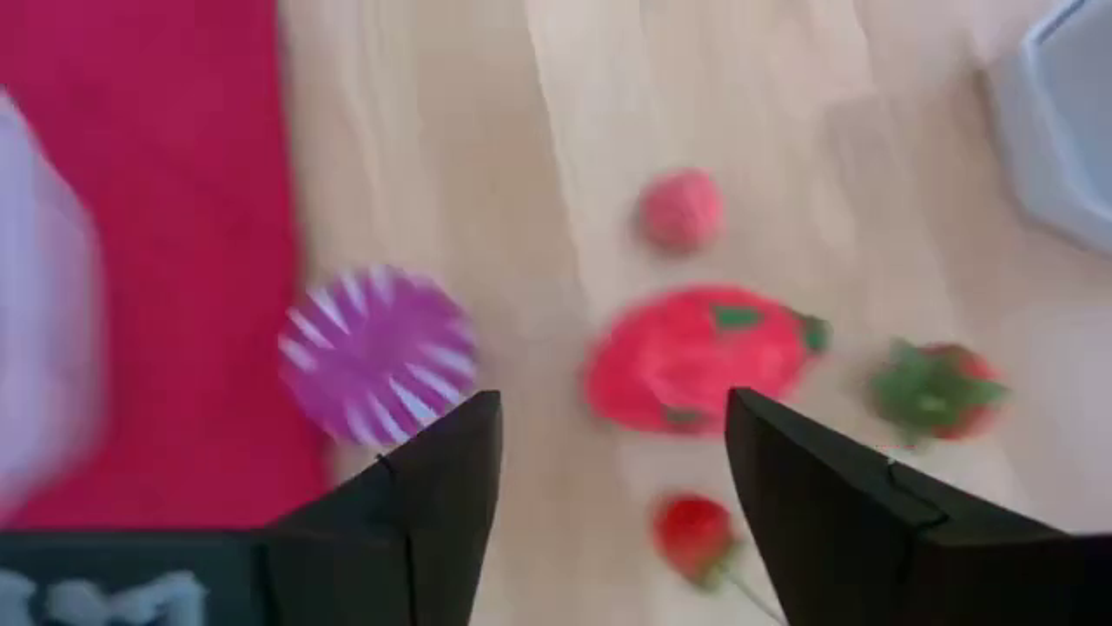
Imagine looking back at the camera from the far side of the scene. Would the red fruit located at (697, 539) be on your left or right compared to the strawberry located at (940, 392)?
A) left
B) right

B

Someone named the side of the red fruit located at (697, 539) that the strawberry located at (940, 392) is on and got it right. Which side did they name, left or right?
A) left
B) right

B

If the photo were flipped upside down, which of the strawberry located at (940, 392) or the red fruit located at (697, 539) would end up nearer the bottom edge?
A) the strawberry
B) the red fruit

A

